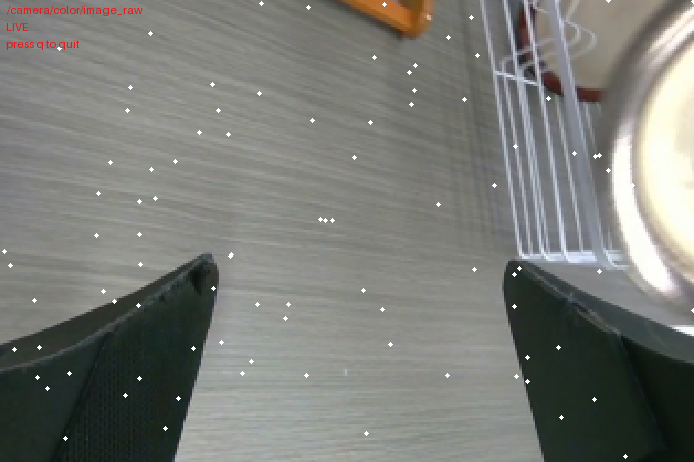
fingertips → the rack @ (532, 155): 43.5cm.
